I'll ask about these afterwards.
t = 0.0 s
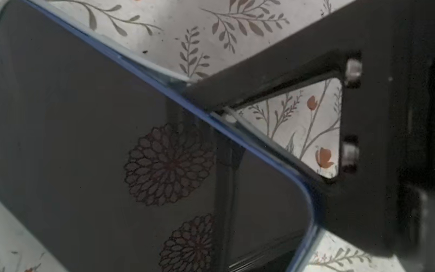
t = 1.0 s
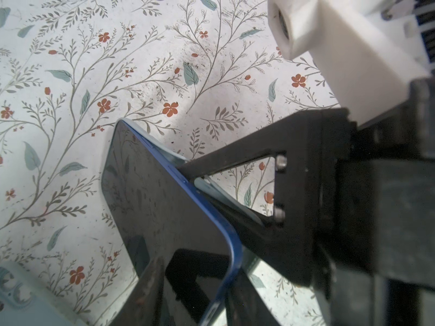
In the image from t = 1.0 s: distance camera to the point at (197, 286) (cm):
8.6
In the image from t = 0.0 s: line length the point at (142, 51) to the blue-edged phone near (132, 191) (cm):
10.3
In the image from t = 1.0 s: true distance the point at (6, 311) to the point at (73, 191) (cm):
10.7
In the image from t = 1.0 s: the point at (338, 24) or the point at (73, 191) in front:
point at (338, 24)
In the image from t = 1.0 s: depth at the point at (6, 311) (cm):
13.6
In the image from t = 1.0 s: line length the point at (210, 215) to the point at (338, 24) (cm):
9.2
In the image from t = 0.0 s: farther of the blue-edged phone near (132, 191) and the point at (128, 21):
point at (128, 21)
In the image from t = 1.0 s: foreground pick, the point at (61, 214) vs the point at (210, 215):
point at (210, 215)
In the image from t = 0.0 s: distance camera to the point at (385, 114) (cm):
8.7
